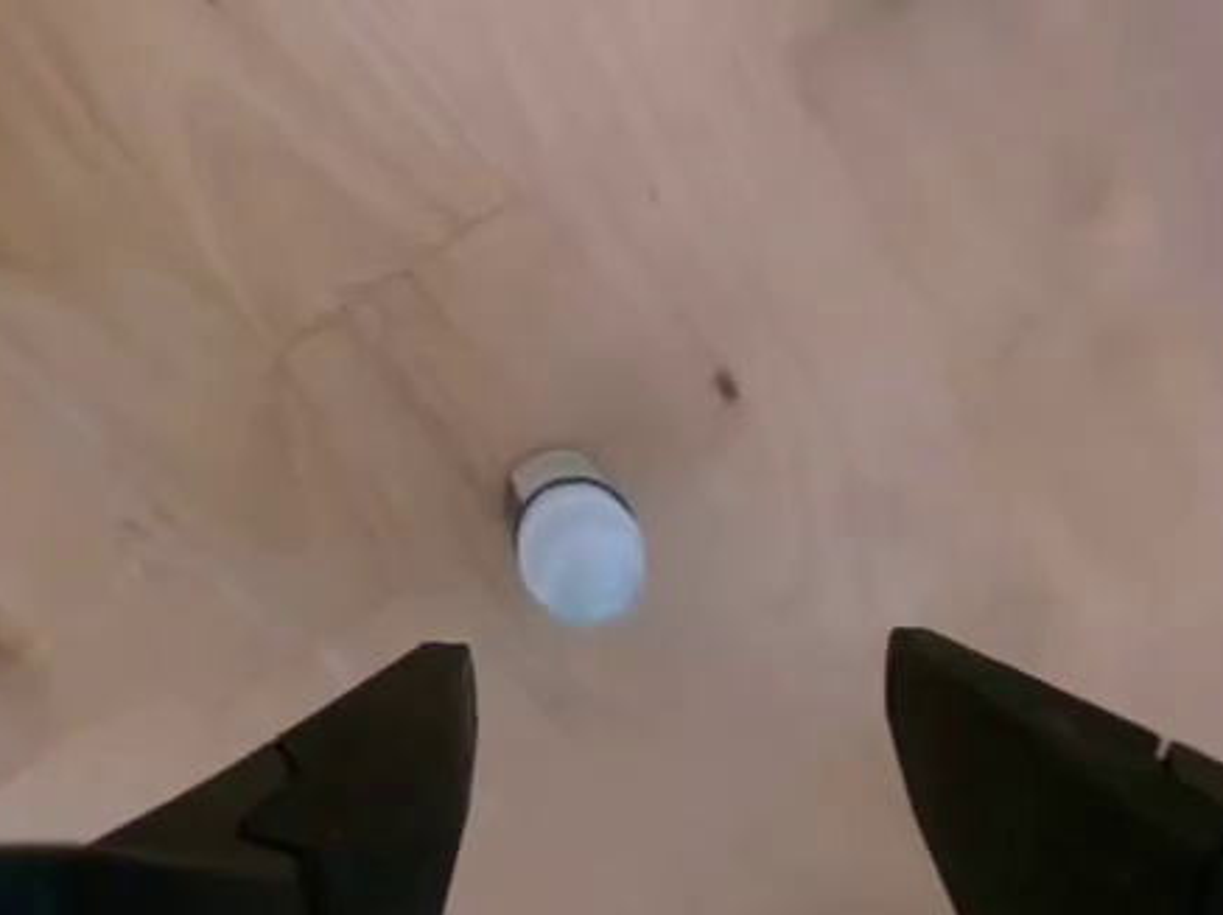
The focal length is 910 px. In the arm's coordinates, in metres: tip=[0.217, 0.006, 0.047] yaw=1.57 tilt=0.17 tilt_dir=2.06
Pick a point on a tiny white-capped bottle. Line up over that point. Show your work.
Tiny white-capped bottle: at (577, 538)
Spot straight below the gripper: (659, 612)
Gap right in the image ≈ -0.011 m
Gap up in the image ≈ 0.012 m
Image right, in the arm's axes = (cos(yaw), sin(yaw)) = (cos(1.57), sin(1.57)) = (0.001, 1.000)
Image up, in the arm's axes = (-sin(yaw), cos(yaw)) = (-1.000, 0.001)
Move = gap right * image right + gap up * image up = -0.011 * (0.001, 1.000) + 0.012 * (-1.000, 0.001) = (-0.012, -0.011) m
Goal = tip + move = (0.217, 0.006) + (-0.012, -0.011) = (0.205, -0.005) m
Distance to move = sqrt((-0.012)^2 + (-0.011)^2) = 0.016 m
Lined up to begin with (within 0.02 m)? 0.016 < 0.02, so yes
